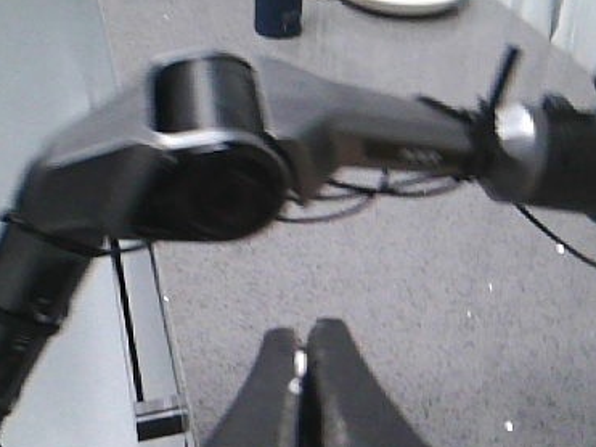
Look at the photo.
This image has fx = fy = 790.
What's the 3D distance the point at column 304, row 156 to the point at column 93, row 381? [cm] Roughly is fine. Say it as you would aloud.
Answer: One hundred forty-two centimetres.
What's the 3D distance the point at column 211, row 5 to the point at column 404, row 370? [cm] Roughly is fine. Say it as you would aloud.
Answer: Seventy-three centimetres.
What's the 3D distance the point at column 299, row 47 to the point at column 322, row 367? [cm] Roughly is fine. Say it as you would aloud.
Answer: One hundred centimetres.
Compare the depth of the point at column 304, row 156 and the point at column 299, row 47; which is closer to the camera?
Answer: The point at column 304, row 156.
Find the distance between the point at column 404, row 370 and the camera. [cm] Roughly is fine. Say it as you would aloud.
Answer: Sixty-two centimetres.
